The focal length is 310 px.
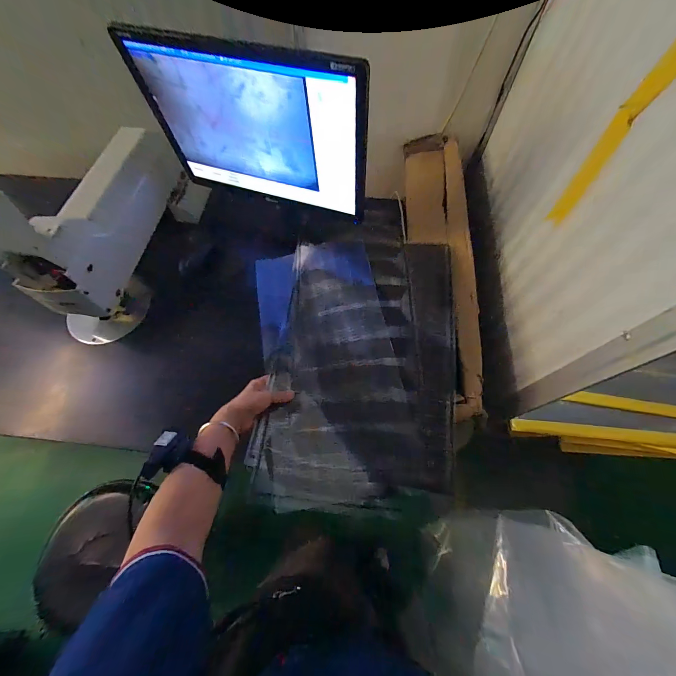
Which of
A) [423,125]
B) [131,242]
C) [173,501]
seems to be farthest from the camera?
[423,125]

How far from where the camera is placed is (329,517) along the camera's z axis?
48.1cm

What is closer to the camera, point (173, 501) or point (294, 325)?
point (173, 501)

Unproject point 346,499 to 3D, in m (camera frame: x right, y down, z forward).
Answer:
(0.014, 0.260, 0.495)

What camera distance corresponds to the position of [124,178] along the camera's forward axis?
649mm

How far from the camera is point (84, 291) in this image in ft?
1.820

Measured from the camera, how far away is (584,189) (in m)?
0.474

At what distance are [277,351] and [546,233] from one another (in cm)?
54.6

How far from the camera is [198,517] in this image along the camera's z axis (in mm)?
367

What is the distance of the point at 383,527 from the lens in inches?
18.82

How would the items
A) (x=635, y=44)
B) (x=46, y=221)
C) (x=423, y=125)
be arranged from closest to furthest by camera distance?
1. (x=635, y=44)
2. (x=46, y=221)
3. (x=423, y=125)

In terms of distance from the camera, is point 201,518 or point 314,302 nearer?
point 201,518

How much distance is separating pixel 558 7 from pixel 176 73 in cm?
69.6

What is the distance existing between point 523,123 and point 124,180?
0.854 m

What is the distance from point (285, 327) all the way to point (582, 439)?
816mm

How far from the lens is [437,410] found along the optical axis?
1.749 feet

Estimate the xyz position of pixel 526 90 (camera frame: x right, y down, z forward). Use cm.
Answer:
(40.0, -52.6, 65.5)

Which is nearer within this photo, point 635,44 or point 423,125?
point 635,44

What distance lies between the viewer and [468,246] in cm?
69.6

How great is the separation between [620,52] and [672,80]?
127mm

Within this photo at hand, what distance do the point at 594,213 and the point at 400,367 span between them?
1.221ft

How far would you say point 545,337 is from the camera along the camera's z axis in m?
0.541

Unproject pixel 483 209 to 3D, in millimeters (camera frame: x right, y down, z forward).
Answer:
(431, -381, 914)
